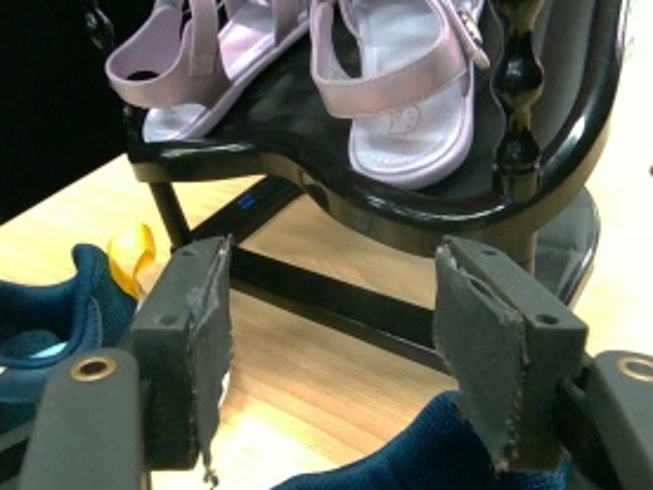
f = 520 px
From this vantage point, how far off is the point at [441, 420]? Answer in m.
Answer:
I'd estimate 0.135 m.
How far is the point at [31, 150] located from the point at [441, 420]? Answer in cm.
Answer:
They're about 119.0 cm apart.
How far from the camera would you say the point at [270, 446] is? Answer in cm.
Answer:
The camera is 25.0 cm from the point at [270, 446].
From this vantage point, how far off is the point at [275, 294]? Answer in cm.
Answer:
The point at [275, 294] sits about 32.8 cm away.
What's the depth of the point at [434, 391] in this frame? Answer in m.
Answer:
It's roughly 0.260 m from the lens.
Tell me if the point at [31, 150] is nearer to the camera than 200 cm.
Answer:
yes
